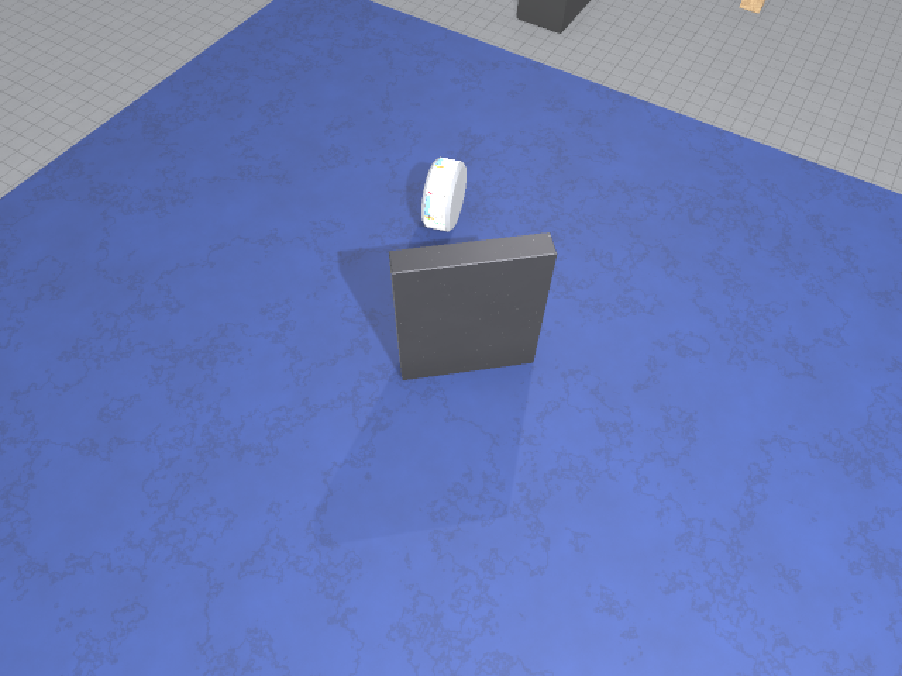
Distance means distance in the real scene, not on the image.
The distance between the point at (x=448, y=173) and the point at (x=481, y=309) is 219 mm.
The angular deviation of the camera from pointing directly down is 33°.
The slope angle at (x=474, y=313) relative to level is 90°.
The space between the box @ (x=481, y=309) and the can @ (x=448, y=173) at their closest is 157 mm.
